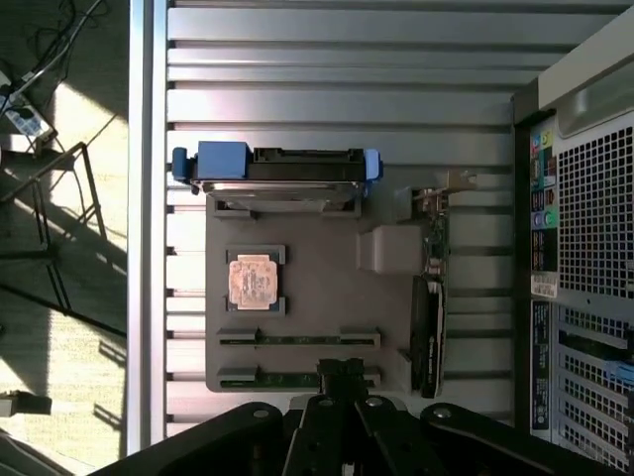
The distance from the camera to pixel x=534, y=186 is 34.9 centimetres.
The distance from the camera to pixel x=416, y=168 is 37.6 centimetres.
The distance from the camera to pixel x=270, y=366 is 36.3 centimetres.
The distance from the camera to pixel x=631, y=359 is 24.7 centimetres.
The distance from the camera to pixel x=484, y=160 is 37.5 centimetres.
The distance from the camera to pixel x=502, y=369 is 37.4 centimetres.
